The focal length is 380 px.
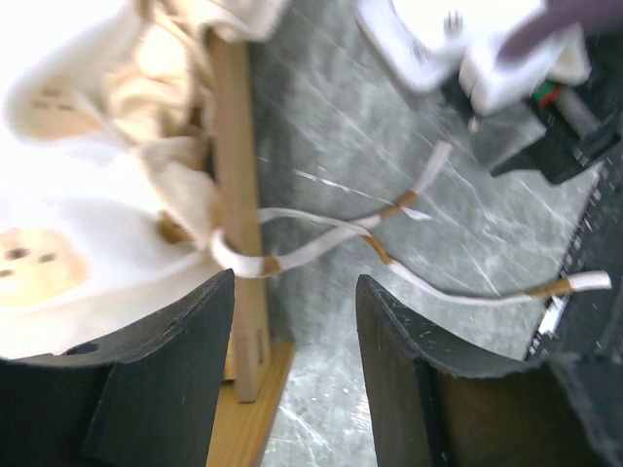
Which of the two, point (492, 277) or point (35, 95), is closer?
point (35, 95)

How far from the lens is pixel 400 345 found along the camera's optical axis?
0.079 m

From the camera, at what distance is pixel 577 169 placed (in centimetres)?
15.5

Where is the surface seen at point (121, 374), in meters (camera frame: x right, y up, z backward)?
(-0.031, -0.022, -0.061)

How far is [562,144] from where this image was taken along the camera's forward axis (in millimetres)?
153

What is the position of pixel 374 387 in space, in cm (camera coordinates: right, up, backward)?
(1.8, -4.3, -10.7)

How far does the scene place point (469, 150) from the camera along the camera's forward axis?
0.282 meters

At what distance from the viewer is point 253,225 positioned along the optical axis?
0.233 meters

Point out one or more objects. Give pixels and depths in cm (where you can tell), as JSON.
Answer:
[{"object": "wooden corner post", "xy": [238, 186], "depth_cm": 20.5}, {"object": "tie", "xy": [235, 258]}, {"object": "mattress", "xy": [78, 213], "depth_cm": 16.5}]

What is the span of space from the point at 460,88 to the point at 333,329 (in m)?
0.219

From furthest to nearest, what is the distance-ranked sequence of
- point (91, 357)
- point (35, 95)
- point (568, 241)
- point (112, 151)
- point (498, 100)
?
point (568, 241)
point (112, 151)
point (35, 95)
point (498, 100)
point (91, 357)

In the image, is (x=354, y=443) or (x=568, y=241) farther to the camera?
(x=354, y=443)

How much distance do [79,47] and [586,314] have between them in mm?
358

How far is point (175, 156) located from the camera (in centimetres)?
19.4

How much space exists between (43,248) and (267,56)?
0.691 feet

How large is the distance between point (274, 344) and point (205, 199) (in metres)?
0.140

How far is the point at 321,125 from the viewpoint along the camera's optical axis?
0.290m

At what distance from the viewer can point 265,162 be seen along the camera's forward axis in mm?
295
